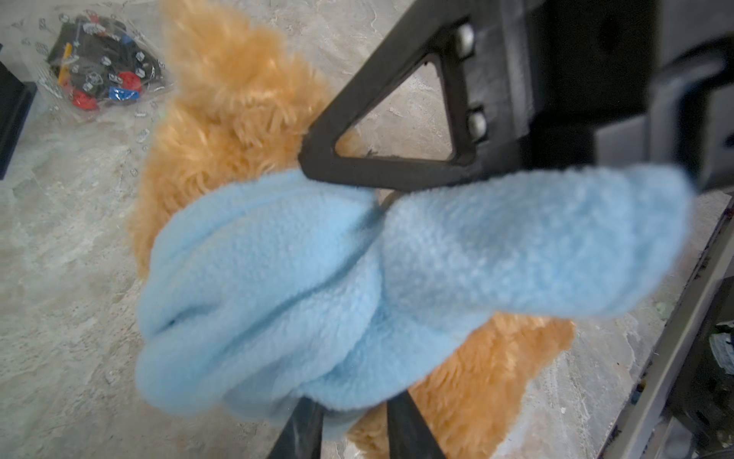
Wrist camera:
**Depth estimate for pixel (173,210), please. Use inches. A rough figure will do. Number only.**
4

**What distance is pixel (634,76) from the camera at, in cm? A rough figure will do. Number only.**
5

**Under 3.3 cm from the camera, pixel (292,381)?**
No.

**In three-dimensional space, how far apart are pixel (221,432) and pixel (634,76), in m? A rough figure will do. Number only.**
0.25

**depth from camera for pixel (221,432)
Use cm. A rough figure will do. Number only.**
18

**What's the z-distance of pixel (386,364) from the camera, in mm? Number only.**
73

